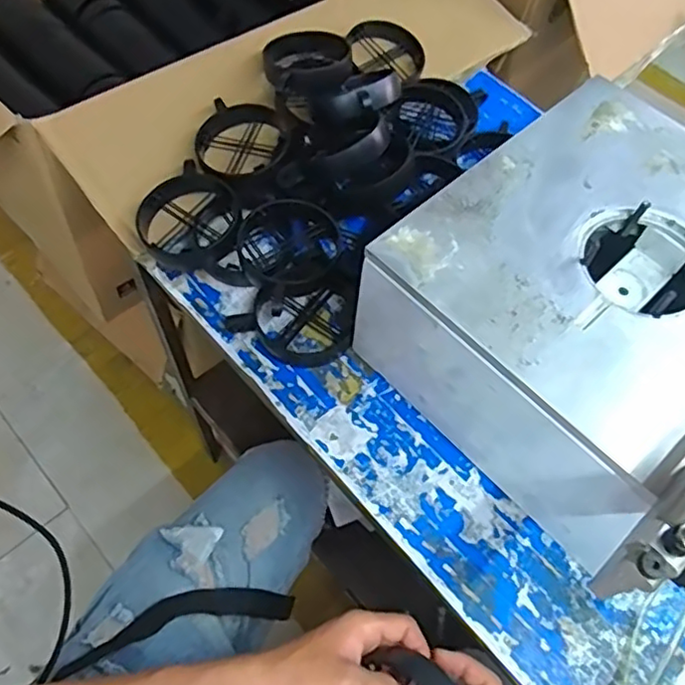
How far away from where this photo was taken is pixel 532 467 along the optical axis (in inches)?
19.17

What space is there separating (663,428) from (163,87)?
59.6cm

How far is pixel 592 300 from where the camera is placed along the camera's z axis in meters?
0.456

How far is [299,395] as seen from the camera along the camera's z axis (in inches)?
22.82

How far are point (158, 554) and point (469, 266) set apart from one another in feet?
1.288

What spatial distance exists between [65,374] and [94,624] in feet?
2.775

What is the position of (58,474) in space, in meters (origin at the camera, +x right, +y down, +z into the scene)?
(-0.554, 0.258, 1.224)

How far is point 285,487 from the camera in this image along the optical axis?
2.265 feet

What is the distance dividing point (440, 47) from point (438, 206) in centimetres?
42.2

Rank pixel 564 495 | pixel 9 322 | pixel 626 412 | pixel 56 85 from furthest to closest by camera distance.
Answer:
pixel 9 322, pixel 56 85, pixel 564 495, pixel 626 412

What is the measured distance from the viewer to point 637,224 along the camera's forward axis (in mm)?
512

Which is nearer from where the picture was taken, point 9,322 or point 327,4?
point 327,4

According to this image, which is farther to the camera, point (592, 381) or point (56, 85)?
point (56, 85)

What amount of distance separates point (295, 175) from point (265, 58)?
183 mm

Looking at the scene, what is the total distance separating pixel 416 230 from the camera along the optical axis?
1.569 feet

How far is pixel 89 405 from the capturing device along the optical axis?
1.268 meters

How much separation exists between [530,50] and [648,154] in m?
0.551

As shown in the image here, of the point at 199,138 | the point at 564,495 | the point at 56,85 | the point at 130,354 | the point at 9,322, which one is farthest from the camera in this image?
the point at 9,322

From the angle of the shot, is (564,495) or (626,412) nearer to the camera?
(626,412)

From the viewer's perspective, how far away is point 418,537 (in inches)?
20.49

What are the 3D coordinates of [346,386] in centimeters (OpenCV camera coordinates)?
(0.4, 4.1, 58.7)

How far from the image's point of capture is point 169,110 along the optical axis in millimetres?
684

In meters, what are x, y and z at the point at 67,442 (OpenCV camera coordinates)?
(-0.544, 0.198, 1.239)
